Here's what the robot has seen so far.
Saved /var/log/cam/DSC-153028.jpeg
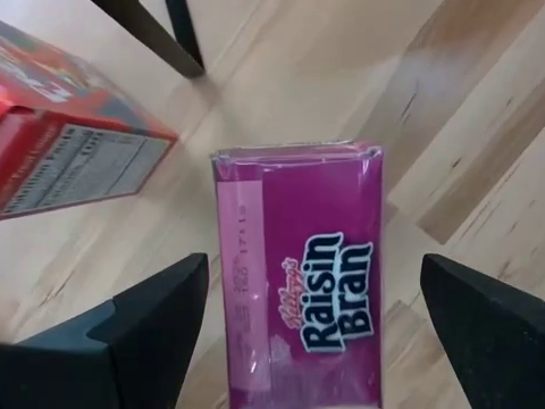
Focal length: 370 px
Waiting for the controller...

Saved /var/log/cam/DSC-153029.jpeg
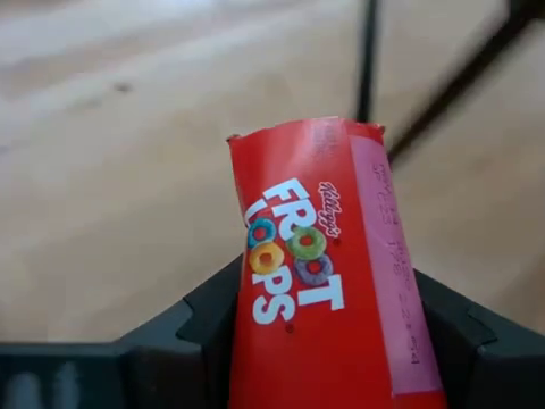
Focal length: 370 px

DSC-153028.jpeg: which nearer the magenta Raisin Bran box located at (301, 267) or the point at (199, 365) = the magenta Raisin Bran box located at (301, 267)
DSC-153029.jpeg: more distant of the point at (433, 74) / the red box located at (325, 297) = the point at (433, 74)
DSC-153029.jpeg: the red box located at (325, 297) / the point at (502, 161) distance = 0.22 m
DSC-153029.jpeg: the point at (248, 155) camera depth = 0.08 m
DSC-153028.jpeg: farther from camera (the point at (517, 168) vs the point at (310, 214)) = the point at (517, 168)
